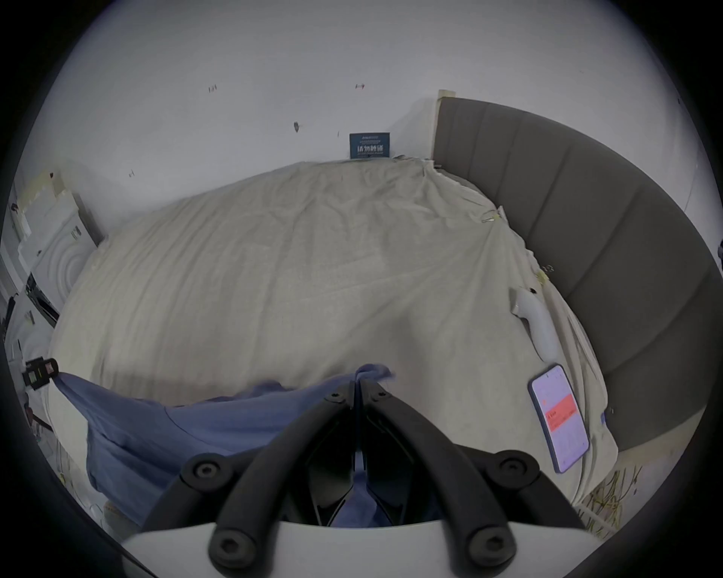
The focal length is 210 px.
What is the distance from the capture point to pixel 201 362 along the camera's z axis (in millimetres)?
257

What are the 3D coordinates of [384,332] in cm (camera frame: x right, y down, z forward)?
(3.1, 5.8, 28.6)

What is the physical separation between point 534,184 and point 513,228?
12.1 cm

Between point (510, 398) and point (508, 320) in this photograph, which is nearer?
point (510, 398)

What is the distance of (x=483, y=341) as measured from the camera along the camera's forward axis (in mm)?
270

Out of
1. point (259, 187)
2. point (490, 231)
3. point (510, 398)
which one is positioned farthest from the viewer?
point (259, 187)

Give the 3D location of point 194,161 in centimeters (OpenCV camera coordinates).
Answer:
(-78.1, -59.8, 67.9)

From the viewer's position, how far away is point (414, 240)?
0.404m

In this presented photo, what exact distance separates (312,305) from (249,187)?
61.6cm

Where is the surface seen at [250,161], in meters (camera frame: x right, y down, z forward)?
(-0.496, -0.574, 0.764)

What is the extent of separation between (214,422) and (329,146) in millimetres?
985

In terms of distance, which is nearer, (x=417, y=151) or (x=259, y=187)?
(x=259, y=187)

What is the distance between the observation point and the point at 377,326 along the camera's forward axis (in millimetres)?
293

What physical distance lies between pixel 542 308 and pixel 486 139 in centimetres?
46.9

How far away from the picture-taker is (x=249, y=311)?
1.036 ft

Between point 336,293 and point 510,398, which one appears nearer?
point 510,398

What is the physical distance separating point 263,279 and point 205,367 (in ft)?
0.592

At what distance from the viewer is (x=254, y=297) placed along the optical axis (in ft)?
1.090

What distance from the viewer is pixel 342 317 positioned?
305mm

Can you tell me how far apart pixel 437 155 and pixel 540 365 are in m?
0.802

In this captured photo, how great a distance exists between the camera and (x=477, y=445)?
0.188m

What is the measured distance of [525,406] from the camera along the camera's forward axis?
0.208 meters

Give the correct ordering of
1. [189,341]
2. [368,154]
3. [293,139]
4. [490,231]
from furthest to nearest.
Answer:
[368,154]
[293,139]
[490,231]
[189,341]
